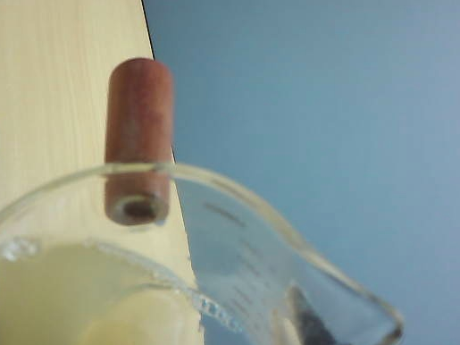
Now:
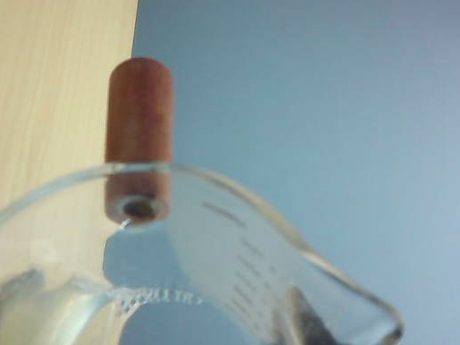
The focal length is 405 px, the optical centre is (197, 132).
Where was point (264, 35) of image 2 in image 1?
out of view
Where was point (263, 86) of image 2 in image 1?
[303, 46]
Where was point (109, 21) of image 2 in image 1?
[122, 42]
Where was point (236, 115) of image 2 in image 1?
[286, 85]
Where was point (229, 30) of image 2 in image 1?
[250, 6]
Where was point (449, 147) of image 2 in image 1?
out of view
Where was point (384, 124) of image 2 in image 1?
[444, 36]
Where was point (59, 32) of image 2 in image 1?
[77, 70]
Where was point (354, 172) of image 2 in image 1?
[429, 98]
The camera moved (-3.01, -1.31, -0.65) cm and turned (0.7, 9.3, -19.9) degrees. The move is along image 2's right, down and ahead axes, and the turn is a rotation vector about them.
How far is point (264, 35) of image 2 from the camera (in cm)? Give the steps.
Same point in image 1: out of view, so can't triangulate
Depth: about 200.0 cm
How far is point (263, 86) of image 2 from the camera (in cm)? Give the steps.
Same point in image 1: (303, 46)
Lens distortion: small
Corrected for the turn = (303, 46) rotated by (-0.7, -9.3, 19.9) degrees = (257, 82)
Disparity in x = 257 - 263 = -6 px, too small to triangulate
Depth: about 187.3 cm
